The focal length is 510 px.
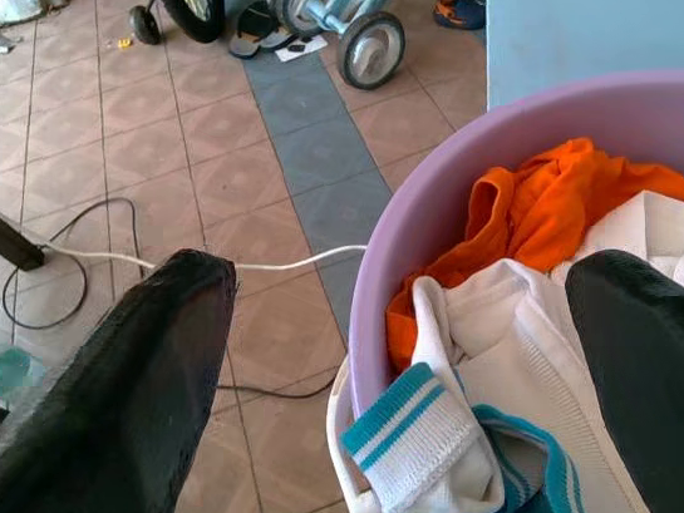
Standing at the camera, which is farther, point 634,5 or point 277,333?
point 277,333

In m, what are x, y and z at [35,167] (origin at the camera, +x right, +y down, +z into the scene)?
(-0.717, -0.211, 1.219)

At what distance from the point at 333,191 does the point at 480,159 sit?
77.8 centimetres

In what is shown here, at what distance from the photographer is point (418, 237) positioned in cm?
26.0

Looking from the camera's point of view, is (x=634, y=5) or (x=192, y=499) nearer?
(x=634, y=5)

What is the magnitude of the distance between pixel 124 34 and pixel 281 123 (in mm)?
643

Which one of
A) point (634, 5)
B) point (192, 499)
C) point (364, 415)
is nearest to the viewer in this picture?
point (364, 415)

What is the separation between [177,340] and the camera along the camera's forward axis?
0.075m

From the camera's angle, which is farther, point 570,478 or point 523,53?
point 523,53

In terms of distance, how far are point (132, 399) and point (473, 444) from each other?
132 mm

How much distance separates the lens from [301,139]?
1126 mm

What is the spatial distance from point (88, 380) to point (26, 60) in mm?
1725

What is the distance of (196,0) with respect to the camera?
1.302 metres

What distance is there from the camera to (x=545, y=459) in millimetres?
184

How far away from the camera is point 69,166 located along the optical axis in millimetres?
1203

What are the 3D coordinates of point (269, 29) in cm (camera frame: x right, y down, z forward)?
(-18.8, -59.1, 130.9)

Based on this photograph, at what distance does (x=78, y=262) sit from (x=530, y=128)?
1.013 metres

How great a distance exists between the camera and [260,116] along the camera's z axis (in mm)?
1187

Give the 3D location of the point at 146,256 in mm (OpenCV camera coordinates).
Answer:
(-391, -2, 1037)

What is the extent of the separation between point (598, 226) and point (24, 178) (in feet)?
4.233

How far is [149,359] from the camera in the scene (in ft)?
0.220

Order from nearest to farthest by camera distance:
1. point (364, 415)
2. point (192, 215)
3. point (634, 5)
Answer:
point (364, 415) → point (634, 5) → point (192, 215)

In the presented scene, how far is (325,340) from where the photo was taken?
88.9cm
